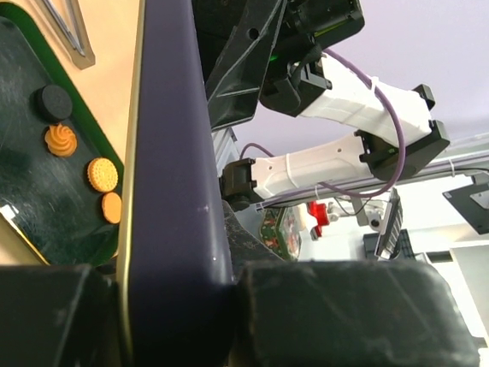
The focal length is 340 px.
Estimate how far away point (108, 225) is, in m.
0.457
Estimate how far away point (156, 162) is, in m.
0.066
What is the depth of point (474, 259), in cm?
270.5
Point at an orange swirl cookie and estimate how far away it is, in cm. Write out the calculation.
Pixel: (60, 139)
Endpoints: (46, 135), (76, 145)
Span in the image = sqrt((76 - 46)^2 + (145 - 135)^2) = 32 px
Actual span ≈ 3.7 cm
Depth = focal length * actual span / span in the image = 340 * 3.7 / 32 = 39.3 cm
